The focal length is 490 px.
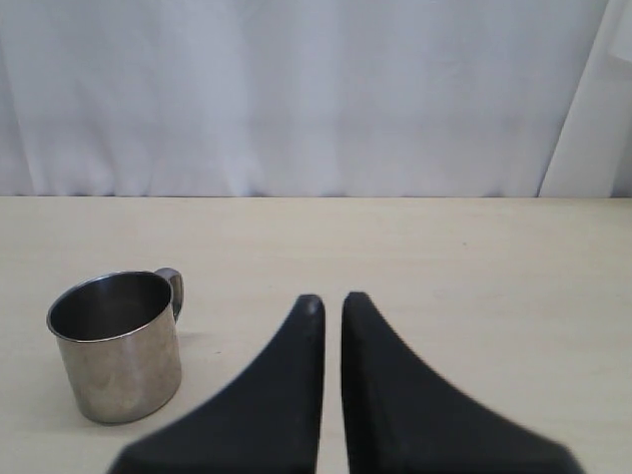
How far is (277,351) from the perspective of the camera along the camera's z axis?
88 millimetres

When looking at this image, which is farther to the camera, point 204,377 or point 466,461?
point 204,377

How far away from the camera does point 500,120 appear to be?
669 millimetres

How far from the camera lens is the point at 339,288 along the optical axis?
52.1 cm

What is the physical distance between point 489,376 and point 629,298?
0.209 m

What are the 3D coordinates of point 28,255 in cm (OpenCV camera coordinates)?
(-33.2, 2.0, 57.7)

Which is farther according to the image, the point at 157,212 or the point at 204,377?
the point at 157,212

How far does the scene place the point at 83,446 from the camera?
351 mm

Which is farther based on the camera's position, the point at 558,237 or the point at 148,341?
the point at 558,237

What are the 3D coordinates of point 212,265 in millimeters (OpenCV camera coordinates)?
(-117, 32, 560)

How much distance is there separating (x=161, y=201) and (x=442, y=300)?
42.0 cm

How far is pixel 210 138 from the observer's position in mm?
678

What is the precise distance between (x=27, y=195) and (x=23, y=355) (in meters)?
0.373

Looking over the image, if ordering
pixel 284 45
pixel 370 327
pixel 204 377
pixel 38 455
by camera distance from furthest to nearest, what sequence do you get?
1. pixel 284 45
2. pixel 204 377
3. pixel 38 455
4. pixel 370 327

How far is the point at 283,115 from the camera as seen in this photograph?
66.2cm

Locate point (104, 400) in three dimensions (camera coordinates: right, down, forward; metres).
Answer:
(-0.148, 0.114, 0.354)

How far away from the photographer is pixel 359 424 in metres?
0.085

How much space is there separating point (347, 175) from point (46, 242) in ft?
1.302

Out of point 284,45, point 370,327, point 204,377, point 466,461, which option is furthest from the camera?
point 284,45

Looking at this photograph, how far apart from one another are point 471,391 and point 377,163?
1.244 feet

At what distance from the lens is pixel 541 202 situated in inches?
28.06

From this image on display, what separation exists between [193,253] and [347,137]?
26.2 centimetres

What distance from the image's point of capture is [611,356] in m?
0.435
